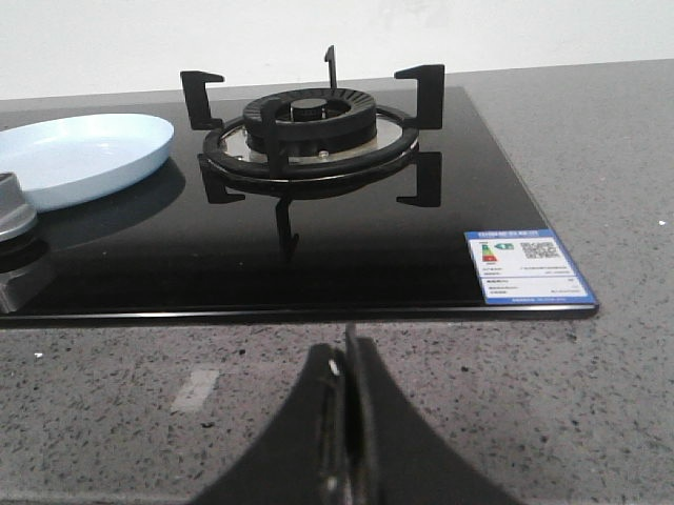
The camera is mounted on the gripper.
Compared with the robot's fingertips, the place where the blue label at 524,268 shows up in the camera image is higher.
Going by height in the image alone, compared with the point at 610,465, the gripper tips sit higher.
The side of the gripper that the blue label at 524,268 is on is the right.
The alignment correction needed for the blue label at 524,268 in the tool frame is 8.9 centimetres right and 3.0 centimetres down.
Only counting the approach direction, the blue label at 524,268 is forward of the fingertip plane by 13.4 centimetres.
